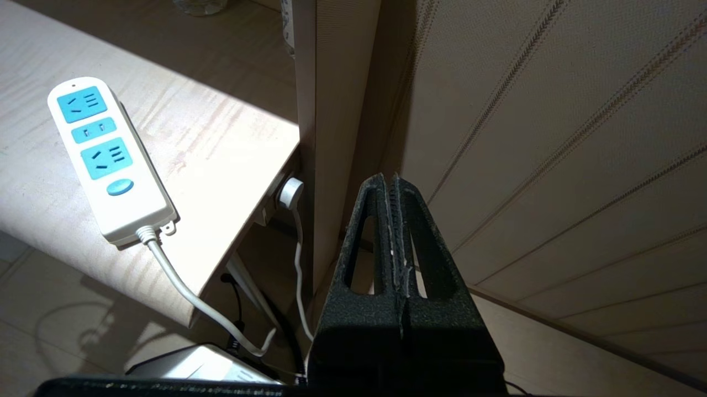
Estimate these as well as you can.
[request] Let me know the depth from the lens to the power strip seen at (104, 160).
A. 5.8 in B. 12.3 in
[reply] B. 12.3 in
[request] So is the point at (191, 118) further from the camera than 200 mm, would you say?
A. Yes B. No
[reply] A. Yes
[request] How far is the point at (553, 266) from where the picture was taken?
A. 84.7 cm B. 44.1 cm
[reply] A. 84.7 cm
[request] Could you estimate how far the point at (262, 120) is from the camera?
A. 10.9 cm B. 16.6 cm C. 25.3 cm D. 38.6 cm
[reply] D. 38.6 cm
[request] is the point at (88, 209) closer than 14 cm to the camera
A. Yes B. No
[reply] B. No
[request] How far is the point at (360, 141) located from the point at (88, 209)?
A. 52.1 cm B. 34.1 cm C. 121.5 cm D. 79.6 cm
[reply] A. 52.1 cm
